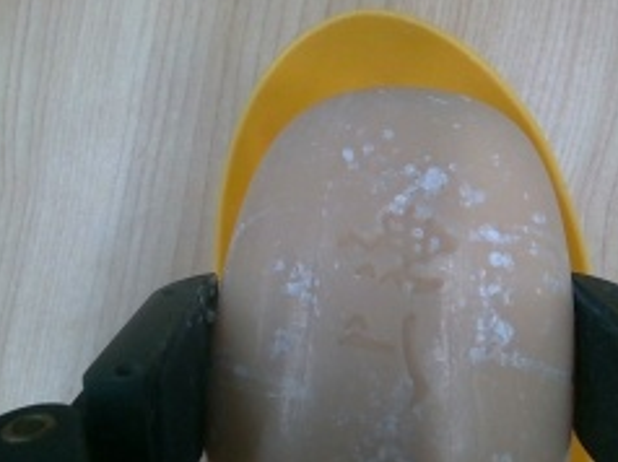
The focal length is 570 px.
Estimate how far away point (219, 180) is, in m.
0.18
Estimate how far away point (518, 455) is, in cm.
7.6
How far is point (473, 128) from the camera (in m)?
0.08
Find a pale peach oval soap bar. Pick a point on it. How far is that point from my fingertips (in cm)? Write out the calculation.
Where the fingertips would meet: pixel (386, 317), depth ~ 11.2 cm
Pale peach oval soap bar: pixel (390, 395), depth ~ 7.2 cm
Ahead = object depth - fingertip depth = 7.2 - 11.2 = -4.0 cm
Right of the fingertips ~ -0.3 cm
Down from the fingertips ~ 0.8 cm
Distance = sqrt(ahead**2 + right**2 + down**2) = sqrt((-4.0)**2 + (-0.3)**2 + 0.8**2) = 4.1 cm
